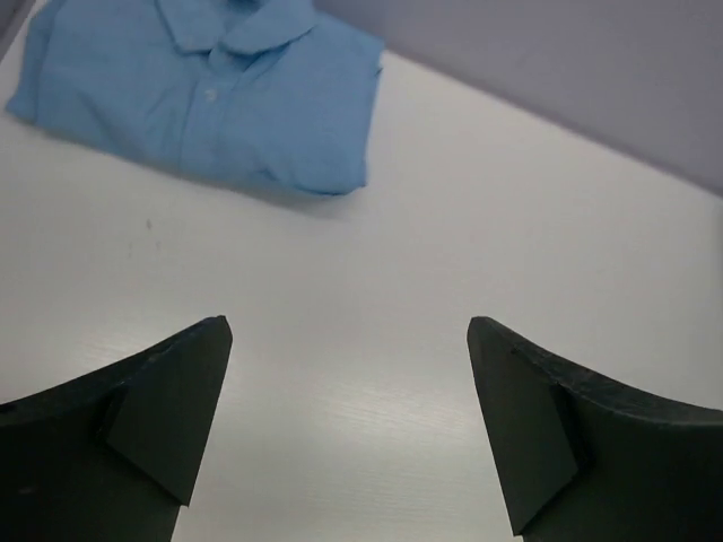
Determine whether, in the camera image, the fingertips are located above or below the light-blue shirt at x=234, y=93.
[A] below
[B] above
A
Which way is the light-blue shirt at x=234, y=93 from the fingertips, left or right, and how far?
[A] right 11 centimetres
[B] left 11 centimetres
B
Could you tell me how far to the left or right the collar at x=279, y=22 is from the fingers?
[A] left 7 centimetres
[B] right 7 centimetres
A
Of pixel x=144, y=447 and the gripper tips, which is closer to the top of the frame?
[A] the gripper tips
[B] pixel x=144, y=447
A
